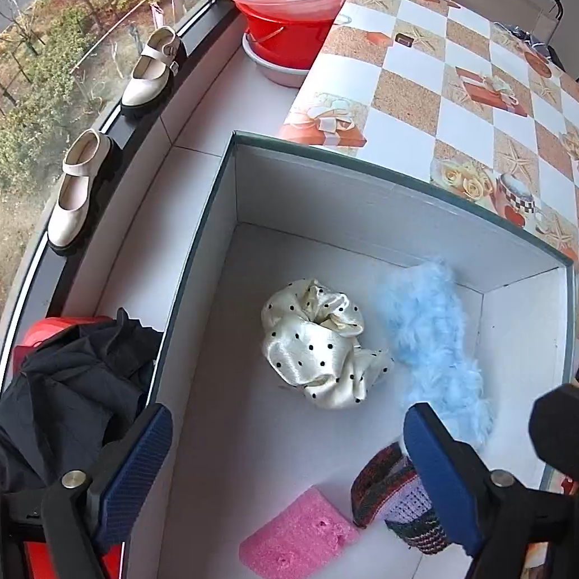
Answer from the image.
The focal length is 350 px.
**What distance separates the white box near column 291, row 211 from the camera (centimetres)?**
Somewhere near 20.0 cm.

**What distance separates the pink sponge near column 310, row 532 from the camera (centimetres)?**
Somewhere near 18.5 cm.

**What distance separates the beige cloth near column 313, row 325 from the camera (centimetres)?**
Somewhere near 16.9 cm.

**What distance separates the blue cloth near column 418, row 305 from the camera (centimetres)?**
Somewhere near 19.4 cm.

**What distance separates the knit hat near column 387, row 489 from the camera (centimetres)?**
Somewhere near 17.8 cm.

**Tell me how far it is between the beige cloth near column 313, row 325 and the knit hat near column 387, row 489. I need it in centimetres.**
Roughly 10.7 cm.

